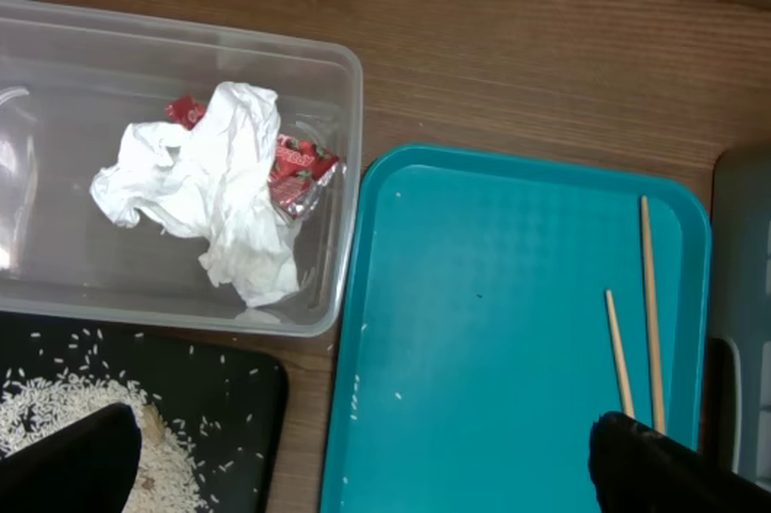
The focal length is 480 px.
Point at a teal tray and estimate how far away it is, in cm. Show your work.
Location: (497, 241)
Endpoints: (343, 330), (700, 375)
Apparent size = √((700 − 343)² + (375 − 330)²) = 360 px
Physical size ≈ 30.3 cm
Distance = focal length × physical size / apparent size = 480 × 30.3 / 360 = 40.4 cm
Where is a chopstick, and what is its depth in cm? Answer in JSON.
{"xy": [609, 300], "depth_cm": 40.4}
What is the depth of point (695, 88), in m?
0.429
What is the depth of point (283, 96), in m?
0.385
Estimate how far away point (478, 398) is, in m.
0.392
